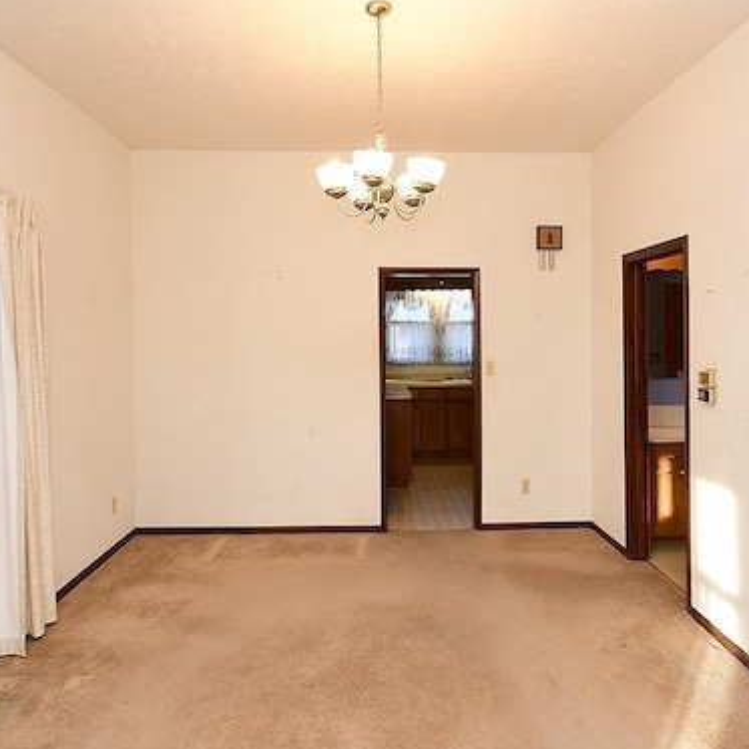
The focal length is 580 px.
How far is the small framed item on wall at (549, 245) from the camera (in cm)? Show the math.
Endpoints: (549, 224), (549, 271)
True size ≈ 36.6 cm
Size in pixels = 271 − 224 = 47 px
Depth = focal length × true size / size in pixels = 580 × 36.6 / 47 = 451.7 cm
